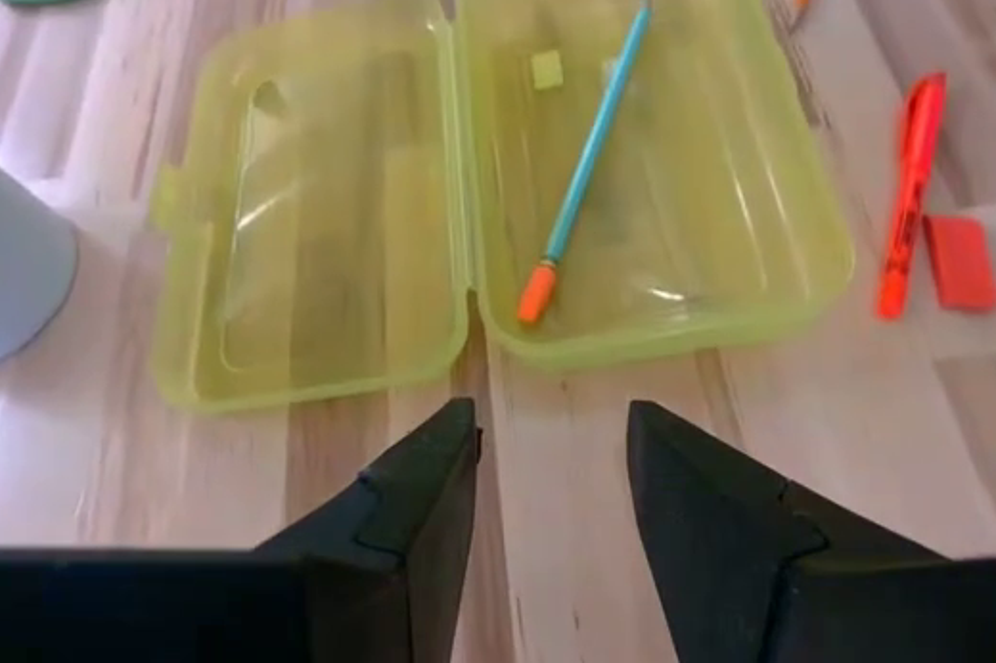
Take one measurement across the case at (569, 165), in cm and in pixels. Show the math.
Real size ~ 31.6 cm
Edges: (156, 216), (812, 136)
Size in the image = sqrt((812 - 156)**2 + (216 - 136)**2) = 661 px
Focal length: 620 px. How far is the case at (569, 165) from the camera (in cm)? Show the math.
Depth = focal length * real size / size in the image = 620 * 31.6 / 661 = 29.6 cm
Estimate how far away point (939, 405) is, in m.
0.243
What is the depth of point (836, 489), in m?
0.234
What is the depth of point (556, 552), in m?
0.234
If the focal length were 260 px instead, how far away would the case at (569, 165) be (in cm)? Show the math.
Depth = focal length * real size / size in the image = 260 * 31.6 / 661 = 12.4 cm
